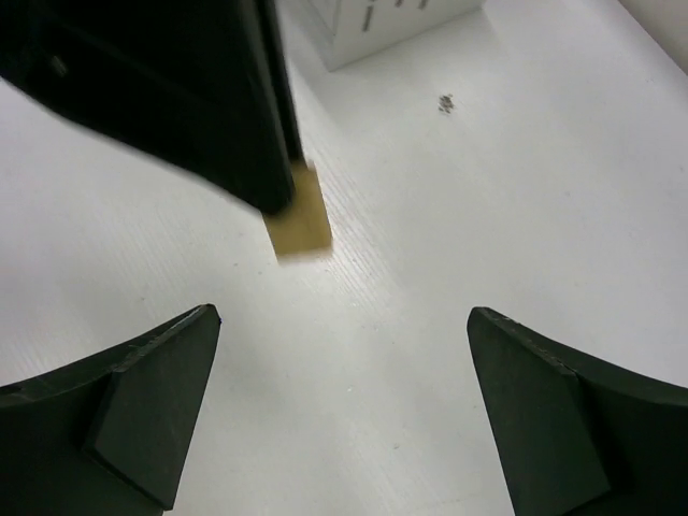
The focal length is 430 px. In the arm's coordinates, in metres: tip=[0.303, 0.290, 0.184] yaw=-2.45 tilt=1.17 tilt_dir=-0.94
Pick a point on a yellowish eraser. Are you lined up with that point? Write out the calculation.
Yellowish eraser: at (299, 231)
Spot straight below the gripper: (310, 356)
Error right in the picture ≈ -0.015 m
Error up in the picture ≈ 0.032 m
Picture right, in the arm's axes = (cos(yaw), sin(yaw)) = (cos(-2.45), sin(-2.45)) = (-0.770, -0.638)
Picture up, in the arm's axes = (-sin(yaw), cos(yaw)) = (0.638, -0.770)
Move = error right × picture right + error up × picture up = -0.015 × (-0.770, -0.638) + 0.032 × (0.638, -0.770) = (0.032, -0.015) m
Goal = tip + move = (0.303, 0.290) + (0.032, -0.015) = (0.335, 0.275) m
Length of the move = √(0.032² + (-0.015)²) = 0.035 m
Lined up (within 0.02 m)? 0.035 ≥ 0.02, so no
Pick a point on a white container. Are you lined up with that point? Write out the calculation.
White container: at (349, 29)
Spot straight below the gripper: (310, 356)
Error right in the picture ≈ 0.023 m
Error up in the picture ≈ 0.264 m
Picture right, in the arm's axes = (cos(yaw), sin(yaw)) = (cos(-2.45), sin(-2.45)) = (-0.770, -0.638)
Picture up, in the arm's axes = (-sin(yaw), cos(yaw)) = (0.638, -0.770)
Move = error right × picture right + error up × picture up = 0.023 × (-0.770, -0.638) + 0.264 × (0.638, -0.770) = (0.151, -0.218) m
Goal = tip + move = (0.303, 0.290) + (0.151, -0.218) = (0.454, 0.072) m
Length of the move = √(0.151² + (-0.218)²) = 0.265 m
Lined up (within 0.02 m)? 0.265 ≥ 0.02, so no
